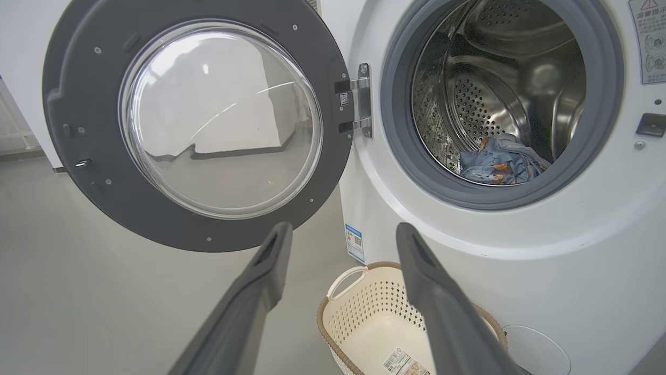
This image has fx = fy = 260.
**In this picture, how far from the camera is the surface at x=494, y=304?**
42 cm

**Depth to the surface at x=161, y=183, please.**
38 cm

**quick check: the surface at x=351, y=178 or the surface at x=569, y=364 closer to cam?**
the surface at x=569, y=364

